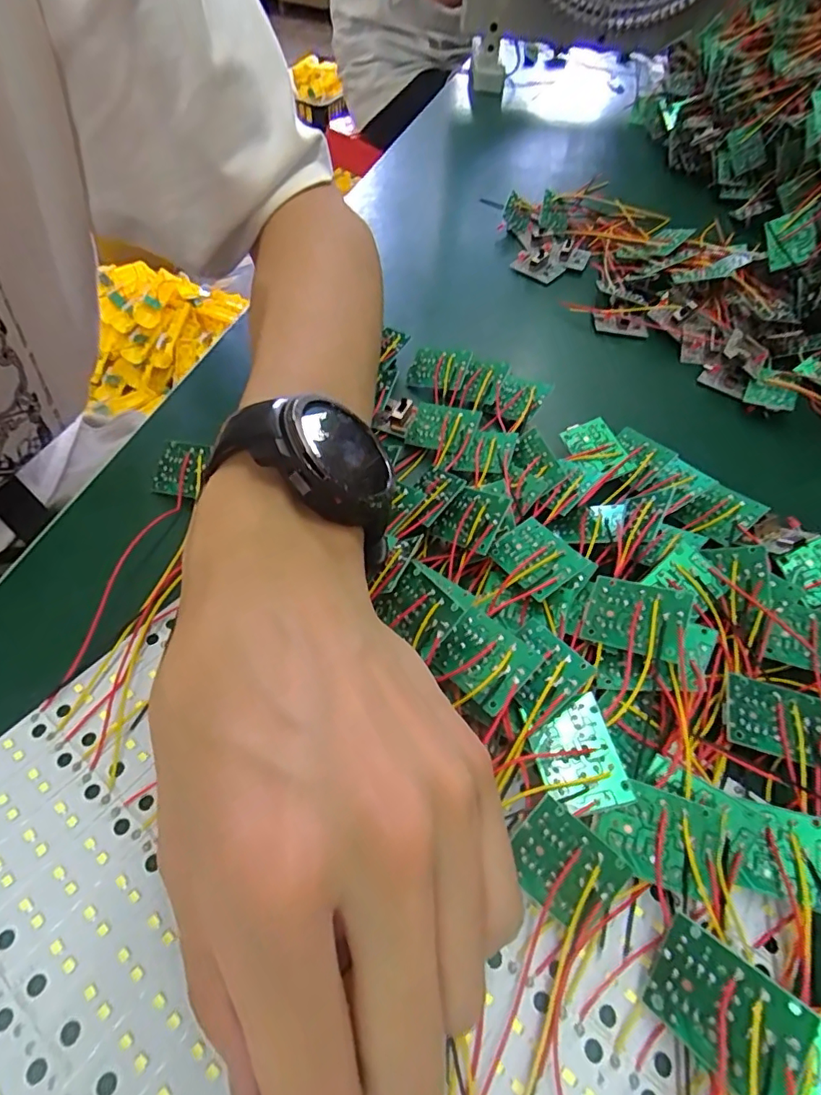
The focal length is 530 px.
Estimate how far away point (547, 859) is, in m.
0.152
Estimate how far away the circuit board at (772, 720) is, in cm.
19.3
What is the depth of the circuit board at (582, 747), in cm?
16.8
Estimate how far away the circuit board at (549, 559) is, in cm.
21.5
